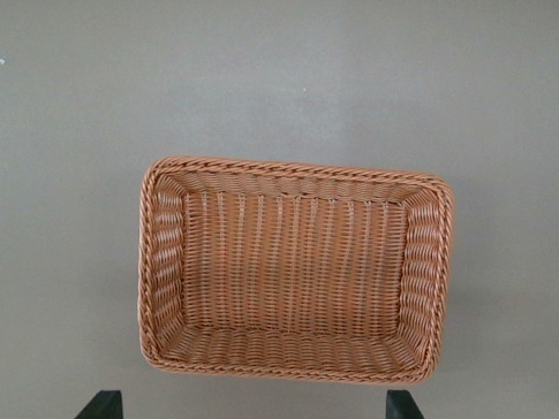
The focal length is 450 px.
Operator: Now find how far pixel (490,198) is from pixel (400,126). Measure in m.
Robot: 0.14 m
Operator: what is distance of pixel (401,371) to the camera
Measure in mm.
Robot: 504 mm
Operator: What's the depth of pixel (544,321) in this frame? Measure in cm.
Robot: 56 cm
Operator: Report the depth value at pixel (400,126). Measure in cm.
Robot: 54 cm
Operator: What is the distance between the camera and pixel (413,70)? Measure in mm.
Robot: 540 mm
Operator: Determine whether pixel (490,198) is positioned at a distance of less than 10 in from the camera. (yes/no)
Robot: No
